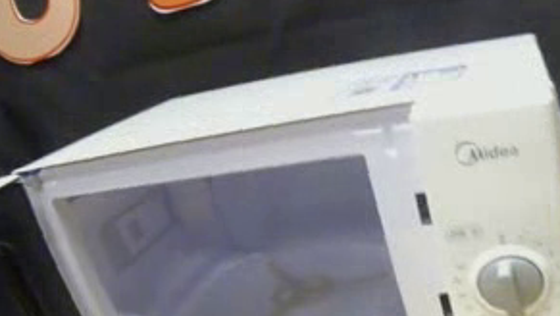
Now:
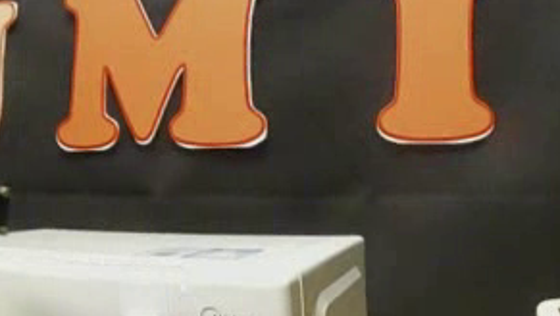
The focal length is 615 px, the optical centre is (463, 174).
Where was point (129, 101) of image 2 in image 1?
out of view
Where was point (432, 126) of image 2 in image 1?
out of view
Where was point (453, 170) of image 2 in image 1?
out of view
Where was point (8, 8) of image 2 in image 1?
out of view
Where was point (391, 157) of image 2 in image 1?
out of view
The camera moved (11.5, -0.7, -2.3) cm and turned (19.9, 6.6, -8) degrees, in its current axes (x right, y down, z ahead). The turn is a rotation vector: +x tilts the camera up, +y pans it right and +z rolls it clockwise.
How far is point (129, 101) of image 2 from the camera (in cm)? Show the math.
Match in image 1: out of view, so can't triangulate
Estimated depth ≈ 82.4 cm
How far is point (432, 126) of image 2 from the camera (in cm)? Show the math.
Match in image 1: out of view, so can't triangulate
Estimated depth ≈ 83.0 cm
